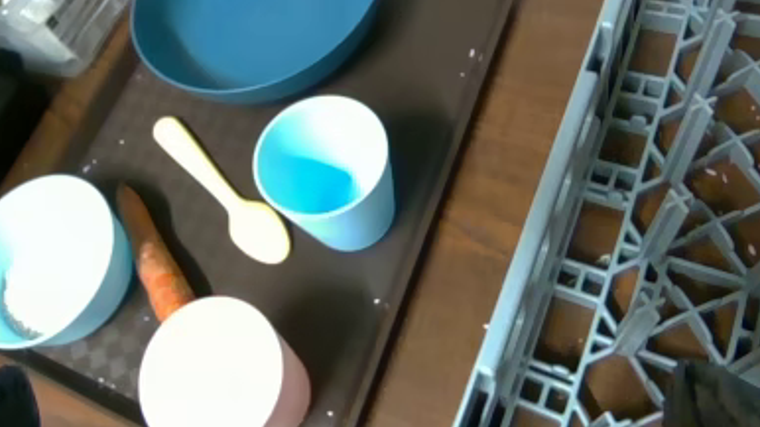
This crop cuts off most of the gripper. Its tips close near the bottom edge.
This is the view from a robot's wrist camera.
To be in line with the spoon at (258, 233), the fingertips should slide 5.6 cm left.
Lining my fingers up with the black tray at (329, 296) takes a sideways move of 0.7 cm left.
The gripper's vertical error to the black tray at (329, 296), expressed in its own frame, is 16.1 cm down.
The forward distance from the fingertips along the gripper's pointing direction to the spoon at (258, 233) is 30.6 cm.
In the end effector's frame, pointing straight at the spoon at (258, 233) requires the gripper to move down.
